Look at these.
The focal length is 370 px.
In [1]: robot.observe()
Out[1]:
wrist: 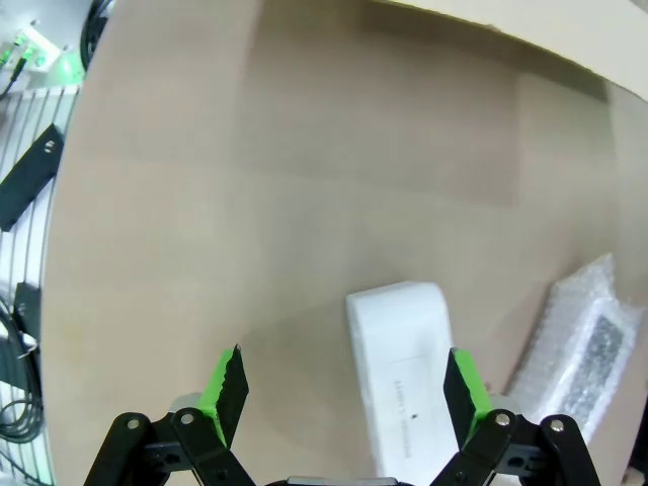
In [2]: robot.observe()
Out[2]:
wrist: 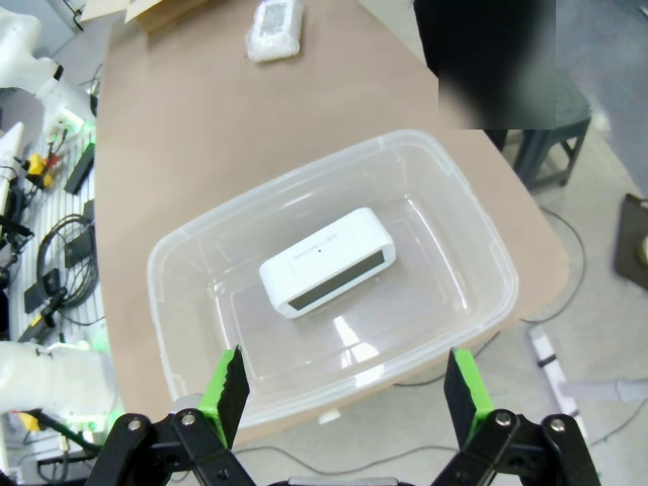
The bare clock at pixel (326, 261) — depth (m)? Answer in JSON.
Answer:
{"value_m": 0.351}
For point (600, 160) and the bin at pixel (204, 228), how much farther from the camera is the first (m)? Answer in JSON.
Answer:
{"value_m": 0.922}
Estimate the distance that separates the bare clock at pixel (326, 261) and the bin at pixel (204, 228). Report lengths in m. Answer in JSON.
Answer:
{"value_m": 0.134}
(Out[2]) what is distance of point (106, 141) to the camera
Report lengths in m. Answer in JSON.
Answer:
{"value_m": 0.617}
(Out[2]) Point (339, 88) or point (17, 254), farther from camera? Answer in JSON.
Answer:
{"value": "point (17, 254)"}
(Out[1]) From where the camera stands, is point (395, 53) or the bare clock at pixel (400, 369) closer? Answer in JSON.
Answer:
{"value": "bare clock at pixel (400, 369)"}
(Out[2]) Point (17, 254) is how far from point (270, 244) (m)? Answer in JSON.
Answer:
{"value_m": 0.779}
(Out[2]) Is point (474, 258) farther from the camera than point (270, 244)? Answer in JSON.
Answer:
{"value": false}
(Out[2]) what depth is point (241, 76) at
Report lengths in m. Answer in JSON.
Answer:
{"value_m": 0.582}
